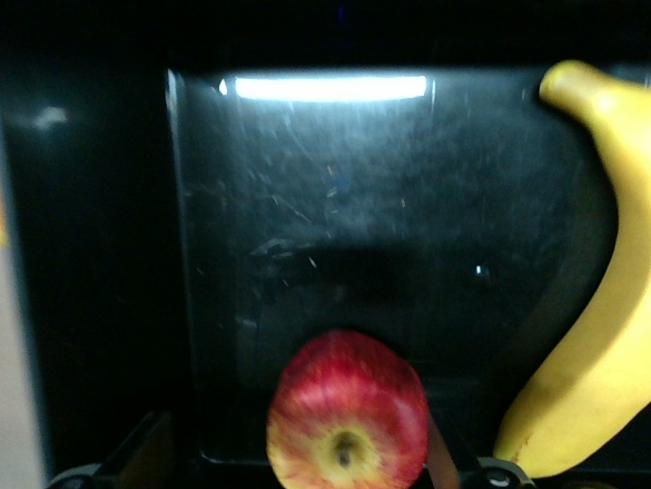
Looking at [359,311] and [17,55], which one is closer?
[17,55]

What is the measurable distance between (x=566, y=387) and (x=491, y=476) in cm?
11.0

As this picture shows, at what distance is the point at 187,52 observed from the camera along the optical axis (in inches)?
7.93

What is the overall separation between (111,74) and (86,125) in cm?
2.7

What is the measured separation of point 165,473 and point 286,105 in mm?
158

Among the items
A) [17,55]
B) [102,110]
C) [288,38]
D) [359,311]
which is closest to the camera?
[17,55]

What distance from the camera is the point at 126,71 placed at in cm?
17.2

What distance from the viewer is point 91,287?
5.94 inches

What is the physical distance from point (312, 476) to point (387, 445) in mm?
33

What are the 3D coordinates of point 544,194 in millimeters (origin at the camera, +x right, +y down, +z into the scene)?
(105, -24, 204)

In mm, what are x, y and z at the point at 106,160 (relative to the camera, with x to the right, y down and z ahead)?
(-81, -31, 160)

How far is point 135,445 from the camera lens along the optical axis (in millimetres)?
124

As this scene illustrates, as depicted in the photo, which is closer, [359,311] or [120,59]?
[120,59]

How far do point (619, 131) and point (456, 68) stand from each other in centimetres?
7.3

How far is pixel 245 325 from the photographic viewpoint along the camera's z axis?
0.22 metres

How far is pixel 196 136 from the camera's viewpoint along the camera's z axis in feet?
0.68

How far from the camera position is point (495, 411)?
0.23 metres

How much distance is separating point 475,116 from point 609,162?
60 mm

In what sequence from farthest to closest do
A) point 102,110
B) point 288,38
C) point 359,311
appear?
point 359,311 → point 288,38 → point 102,110

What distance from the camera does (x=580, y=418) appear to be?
0.607 ft

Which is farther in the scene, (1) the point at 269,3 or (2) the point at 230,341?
(2) the point at 230,341

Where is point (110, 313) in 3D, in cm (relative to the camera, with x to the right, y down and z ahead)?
(-8.0, 2.6, 16.1)

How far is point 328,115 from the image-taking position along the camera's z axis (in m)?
0.20
